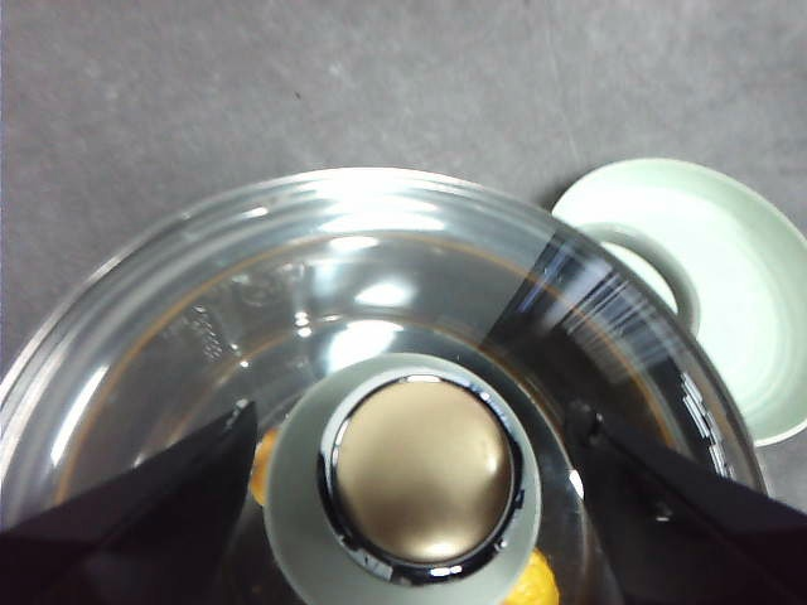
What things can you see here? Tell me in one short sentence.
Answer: A glass lid with a knob, something orange-yellow beneath it, a pale green dish, and dark gripper fingers on a grey surface.
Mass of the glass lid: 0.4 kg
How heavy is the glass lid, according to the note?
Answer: 0.4 kg
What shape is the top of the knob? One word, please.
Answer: Round
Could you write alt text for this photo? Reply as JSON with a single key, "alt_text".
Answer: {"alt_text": "Close-up from above of a clear glass lid with a gold-topped knob, beside a pale green dish on a grey surface"}
